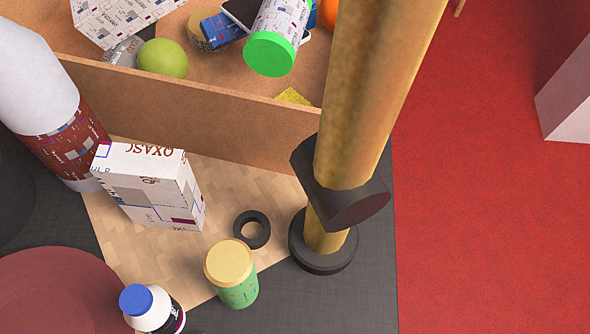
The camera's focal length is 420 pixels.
Which of point (139,105) or the box at (151,185) is the shorter distance from the camera?
A) point (139,105)
B) the box at (151,185)
B
Please compare the bottle at (152,309) and point (185,98) and say which is nearer to the camera.
A) point (185,98)
B) the bottle at (152,309)
B
If you measured from the camera, how much farther would point (529,50) be than the can at (232,272)?
A) 157.2 cm
B) 76.8 cm
A
depth of point (164,67)
A) 64.7 cm
B) 44.0 cm
A
Work out how far the bottle at (152,309) is from point (549,268).
A) 151.7 cm
B) 215.8 cm
C) 306.8 cm
D) 106.7 cm
A
in the picture how much farther away point (549,268) is than point (177,73)
A) 83.8 cm
B) 121.6 cm
C) 57.8 cm
D) 39.8 cm
A
